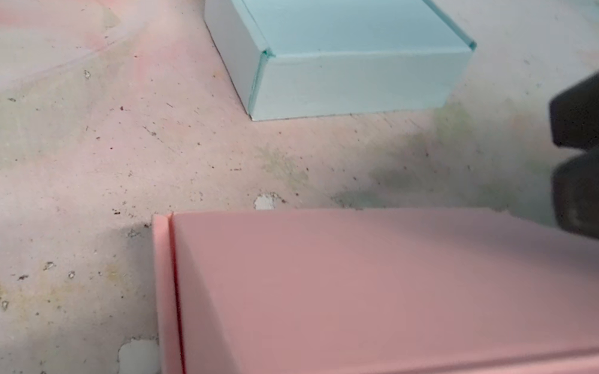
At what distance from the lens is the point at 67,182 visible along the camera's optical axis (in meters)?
0.19

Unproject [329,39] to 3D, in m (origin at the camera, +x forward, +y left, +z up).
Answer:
(0.259, -0.014, 0.081)

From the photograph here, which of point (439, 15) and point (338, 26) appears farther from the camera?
point (439, 15)

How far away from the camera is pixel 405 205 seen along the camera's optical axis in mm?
253

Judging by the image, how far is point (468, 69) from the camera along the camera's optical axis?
37.9 centimetres

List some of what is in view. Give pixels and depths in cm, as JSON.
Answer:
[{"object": "finished blue box", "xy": [333, 37], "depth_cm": 26.0}]

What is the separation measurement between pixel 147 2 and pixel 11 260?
0.23 metres

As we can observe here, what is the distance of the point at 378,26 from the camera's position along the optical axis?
286mm

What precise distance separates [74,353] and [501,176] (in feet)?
0.90

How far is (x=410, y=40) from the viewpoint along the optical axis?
0.28m

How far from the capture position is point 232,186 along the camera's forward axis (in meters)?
0.22

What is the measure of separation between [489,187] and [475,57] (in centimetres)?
15.4

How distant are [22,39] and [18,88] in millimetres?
48

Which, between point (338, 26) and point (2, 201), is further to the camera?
point (338, 26)

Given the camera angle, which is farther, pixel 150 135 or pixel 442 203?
pixel 442 203

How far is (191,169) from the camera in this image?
21.7 centimetres

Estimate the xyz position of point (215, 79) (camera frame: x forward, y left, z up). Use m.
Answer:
(0.273, 0.059, 0.067)

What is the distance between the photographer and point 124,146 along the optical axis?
21.2cm
